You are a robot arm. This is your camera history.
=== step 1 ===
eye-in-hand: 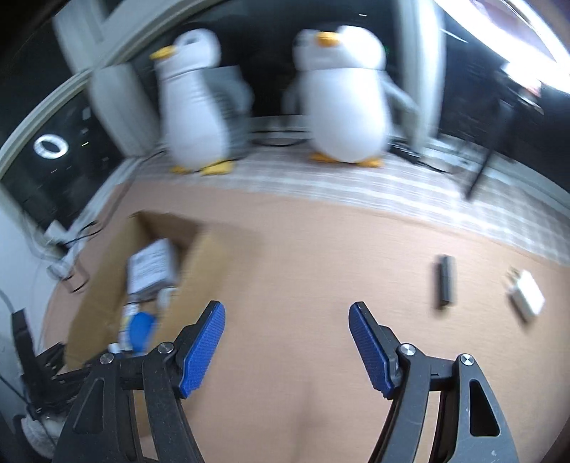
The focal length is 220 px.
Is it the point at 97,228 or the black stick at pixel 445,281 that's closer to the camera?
black stick at pixel 445,281
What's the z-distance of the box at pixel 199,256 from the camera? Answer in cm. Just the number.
19.6
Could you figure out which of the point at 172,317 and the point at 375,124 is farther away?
point at 375,124
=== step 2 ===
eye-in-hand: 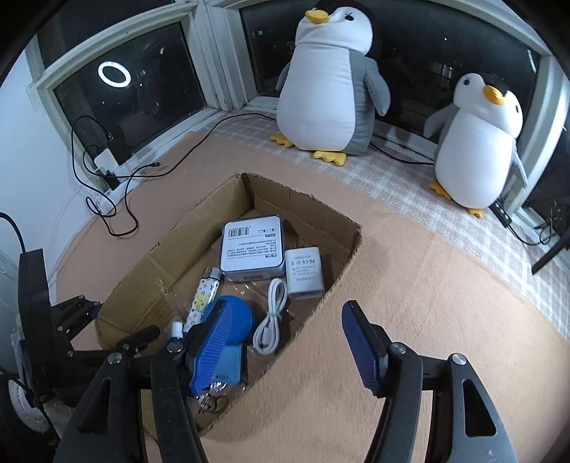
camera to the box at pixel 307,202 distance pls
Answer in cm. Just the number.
21.9
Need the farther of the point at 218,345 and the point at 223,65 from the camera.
point at 223,65
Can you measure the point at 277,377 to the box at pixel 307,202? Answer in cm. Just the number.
17.6
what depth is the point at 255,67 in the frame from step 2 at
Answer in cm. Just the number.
45.1
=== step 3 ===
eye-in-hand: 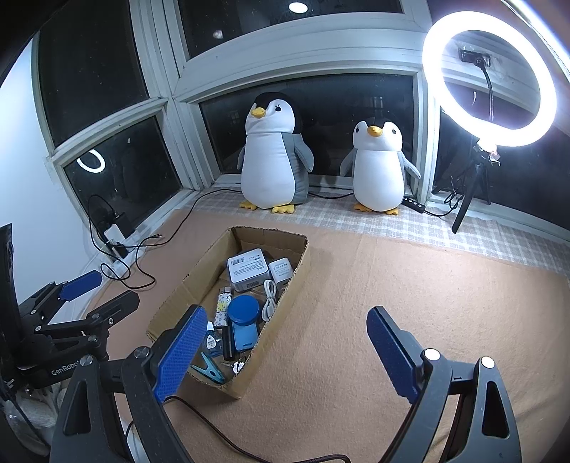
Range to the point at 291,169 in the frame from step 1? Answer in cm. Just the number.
33.1
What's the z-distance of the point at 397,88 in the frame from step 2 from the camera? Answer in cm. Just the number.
29.2
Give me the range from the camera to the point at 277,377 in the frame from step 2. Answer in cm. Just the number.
18.4
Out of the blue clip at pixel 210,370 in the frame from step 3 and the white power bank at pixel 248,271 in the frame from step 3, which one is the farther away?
white power bank
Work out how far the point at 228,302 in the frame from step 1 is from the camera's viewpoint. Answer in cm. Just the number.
23.0
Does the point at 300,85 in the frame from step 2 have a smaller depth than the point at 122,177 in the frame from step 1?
Yes
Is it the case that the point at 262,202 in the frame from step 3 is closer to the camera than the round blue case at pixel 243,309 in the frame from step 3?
No
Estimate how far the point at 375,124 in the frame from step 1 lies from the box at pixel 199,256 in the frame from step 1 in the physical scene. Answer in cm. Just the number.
26.2
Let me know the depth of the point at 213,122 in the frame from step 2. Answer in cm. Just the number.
51.5
